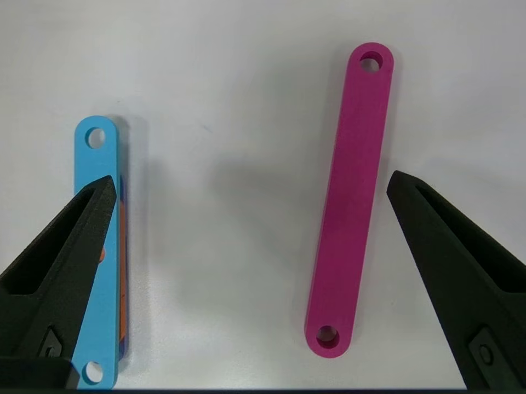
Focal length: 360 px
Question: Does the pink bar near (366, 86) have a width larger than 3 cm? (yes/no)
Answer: no

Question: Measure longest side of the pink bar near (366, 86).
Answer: ~12 cm

